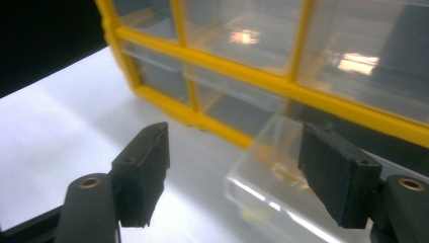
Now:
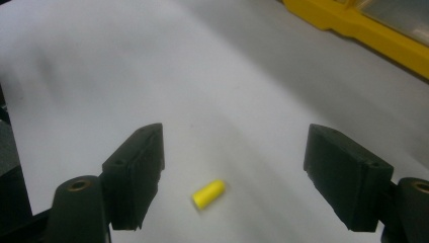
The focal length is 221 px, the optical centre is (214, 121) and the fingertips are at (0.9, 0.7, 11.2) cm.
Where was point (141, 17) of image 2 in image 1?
[49, 135]
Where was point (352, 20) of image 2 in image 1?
[198, 120]
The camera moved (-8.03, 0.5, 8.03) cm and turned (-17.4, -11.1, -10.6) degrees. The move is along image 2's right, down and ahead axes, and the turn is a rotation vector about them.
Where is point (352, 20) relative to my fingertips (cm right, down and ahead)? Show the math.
Match in image 1: (198, 120)
Lens distortion: small
Corrected for the turn = (198, 120) rotated by (17.4, 11.1, 10.6) degrees = (248, 52)
Shift in x = 248 − 352 = -104 px
Pixels from centre = 248 − 214 = 34 px
Depth = (focal length × move right − pixels from centre × move ahead) ÷ shift = (221 × (-8.03) − 34 × 8.03) ÷ (-104) = (-1774.63 − 273.02) ÷ (-104) = -2047.65 ÷ (-104) = 19.7 cm
Right of the camera ≈ 12.5 cm
Down from the camera ≈ -9.0 cm
Offset = (right, down, depth) − fingertips = (12.5, -9.0, 19.7) − (0.9, 0.7, 11.2) = (11.6, -9.7, 8.5) cm
Is that point where the fingertips would close? no
